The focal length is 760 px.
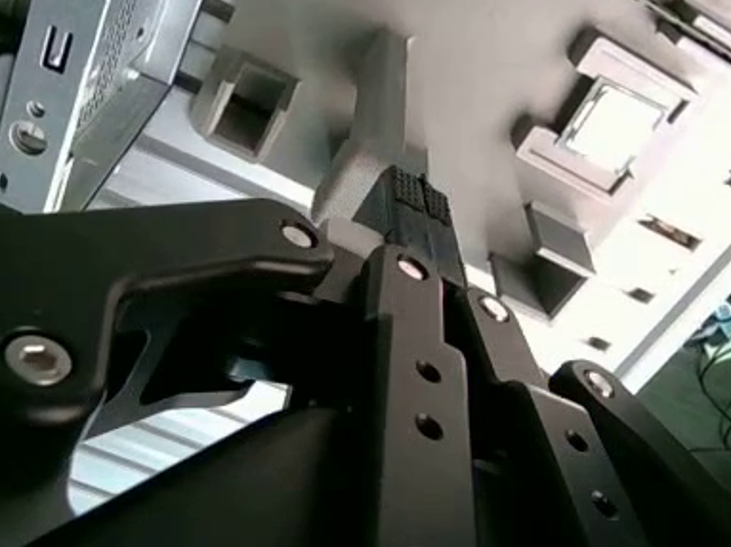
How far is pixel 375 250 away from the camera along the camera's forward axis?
13.3 cm

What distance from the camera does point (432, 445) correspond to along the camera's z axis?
0.08 m

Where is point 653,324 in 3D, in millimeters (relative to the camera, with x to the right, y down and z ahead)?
(166, 30, 435)

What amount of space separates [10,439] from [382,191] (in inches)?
4.14

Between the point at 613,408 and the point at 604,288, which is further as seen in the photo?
the point at 604,288

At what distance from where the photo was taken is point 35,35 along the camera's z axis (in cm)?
17.8

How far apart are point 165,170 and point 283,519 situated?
34.2 cm

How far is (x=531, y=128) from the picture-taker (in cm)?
35.3

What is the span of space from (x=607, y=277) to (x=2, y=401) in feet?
1.28

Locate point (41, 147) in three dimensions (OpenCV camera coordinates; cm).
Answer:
(-8.5, -3.3, 19.7)

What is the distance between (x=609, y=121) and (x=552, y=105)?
0.03m

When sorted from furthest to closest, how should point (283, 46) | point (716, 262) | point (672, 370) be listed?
point (672, 370), point (716, 262), point (283, 46)

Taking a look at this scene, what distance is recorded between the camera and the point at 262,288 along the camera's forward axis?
4.35 inches

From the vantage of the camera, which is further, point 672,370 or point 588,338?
point 672,370

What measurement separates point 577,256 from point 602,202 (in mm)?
38

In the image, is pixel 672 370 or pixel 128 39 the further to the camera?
pixel 672 370

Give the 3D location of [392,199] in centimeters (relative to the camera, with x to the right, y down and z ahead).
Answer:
(0.6, -1.6, 15.8)

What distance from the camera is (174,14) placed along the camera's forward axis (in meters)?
0.34

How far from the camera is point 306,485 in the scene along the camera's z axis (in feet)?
0.26

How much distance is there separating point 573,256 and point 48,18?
26.4cm

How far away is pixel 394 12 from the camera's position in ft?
1.10

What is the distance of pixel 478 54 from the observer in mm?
346

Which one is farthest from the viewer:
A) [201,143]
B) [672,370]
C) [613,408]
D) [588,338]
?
[672,370]
